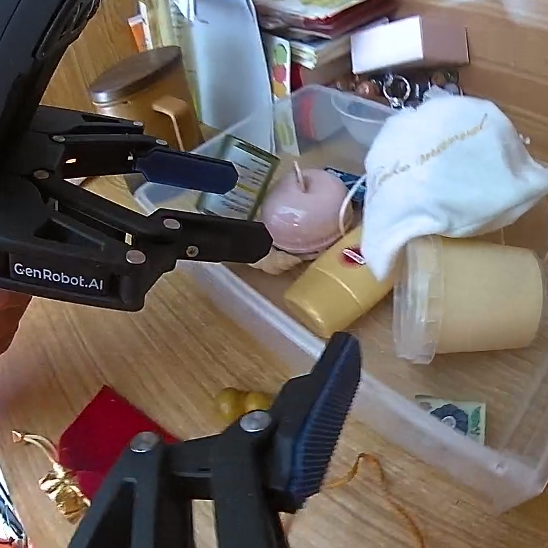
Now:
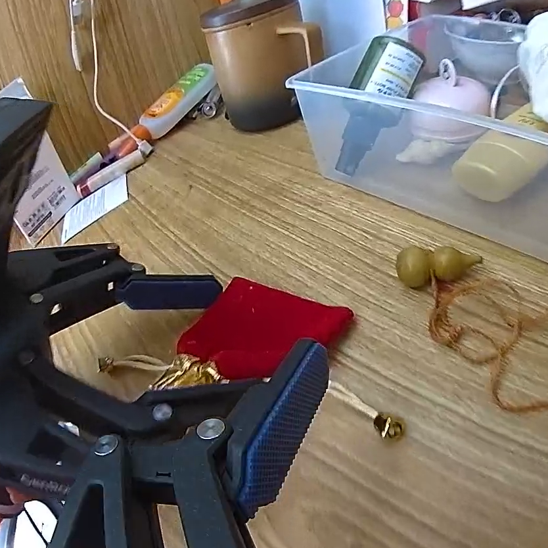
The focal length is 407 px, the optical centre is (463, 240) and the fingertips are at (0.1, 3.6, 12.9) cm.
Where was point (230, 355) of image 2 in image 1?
[90, 476]
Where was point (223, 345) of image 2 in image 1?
[86, 463]
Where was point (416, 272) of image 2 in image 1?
[230, 416]
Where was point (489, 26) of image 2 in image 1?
[363, 105]
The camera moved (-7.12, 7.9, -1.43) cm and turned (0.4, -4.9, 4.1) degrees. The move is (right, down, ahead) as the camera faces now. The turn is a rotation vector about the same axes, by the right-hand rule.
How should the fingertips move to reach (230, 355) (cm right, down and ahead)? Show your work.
Match in image 1: (90, 476)
Lens distortion: too large to triangulate
Depth by eye ≈ 12.7 cm
Right of the camera ≈ -8.5 cm
Down from the camera ≈ 4.2 cm
From the fingertips = (right, down, depth) − fingertips = (-8.5, 4.2, 12.7) − (0.1, 3.6, 12.9) = (-8.6, 0.6, -0.2) cm
Is that point where the fingertips would close? no
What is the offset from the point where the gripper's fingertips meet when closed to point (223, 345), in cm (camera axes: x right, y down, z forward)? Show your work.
Match in image 1: (86, 463)
Lens distortion: too large to triangulate
Depth by eye ≈ 15.2 cm
Right of the camera ≈ -10.6 cm
Down from the camera ≈ 4.6 cm
From the fingertips = (right, down, depth) − fingertips = (-10.6, 4.6, 15.2) − (0.1, 3.6, 12.9) = (-10.7, 1.0, 2.3) cm
Is that point where the fingertips would close? no
